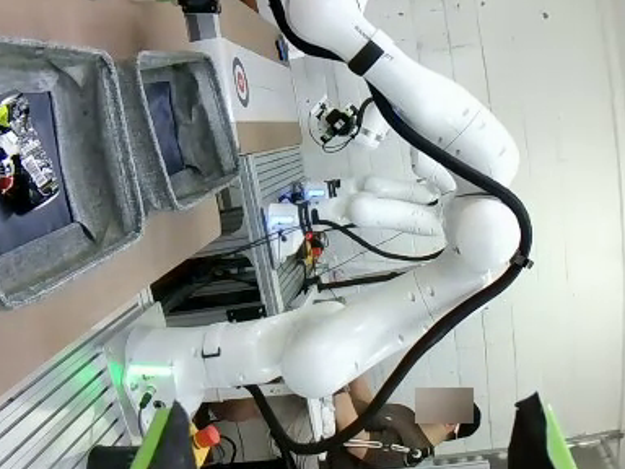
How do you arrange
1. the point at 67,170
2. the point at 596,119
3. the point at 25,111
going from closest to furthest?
the point at 25,111 < the point at 67,170 < the point at 596,119

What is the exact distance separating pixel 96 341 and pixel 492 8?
3.321 meters

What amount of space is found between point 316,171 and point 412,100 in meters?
2.596

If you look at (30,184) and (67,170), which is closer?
(30,184)

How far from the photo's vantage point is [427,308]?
2.856 ft

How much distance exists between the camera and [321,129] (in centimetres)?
195.2

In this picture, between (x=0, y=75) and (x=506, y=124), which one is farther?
(x=506, y=124)

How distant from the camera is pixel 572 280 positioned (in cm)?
357.1

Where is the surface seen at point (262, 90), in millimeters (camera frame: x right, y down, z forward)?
(-202, -586, 2350)

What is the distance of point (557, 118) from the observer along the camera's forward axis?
11.319 ft

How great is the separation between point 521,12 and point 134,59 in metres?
3.305

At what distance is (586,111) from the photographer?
3.404 m

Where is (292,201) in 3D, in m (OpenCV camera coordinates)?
(-0.082, -0.136, 2.395)

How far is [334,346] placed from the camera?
34.43 inches

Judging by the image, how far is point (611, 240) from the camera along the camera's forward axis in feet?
11.419

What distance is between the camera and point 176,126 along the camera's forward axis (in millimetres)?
973

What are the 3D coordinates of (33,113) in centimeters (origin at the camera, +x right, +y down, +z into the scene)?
(-30.3, -13.4, 58.5)

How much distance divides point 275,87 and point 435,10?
1.461m

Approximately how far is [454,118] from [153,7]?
0.550 m

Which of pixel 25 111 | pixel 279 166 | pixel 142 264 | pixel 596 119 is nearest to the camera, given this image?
pixel 25 111

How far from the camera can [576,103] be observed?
3410 mm

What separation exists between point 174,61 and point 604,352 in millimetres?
3650

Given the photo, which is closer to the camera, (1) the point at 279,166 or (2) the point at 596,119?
(1) the point at 279,166
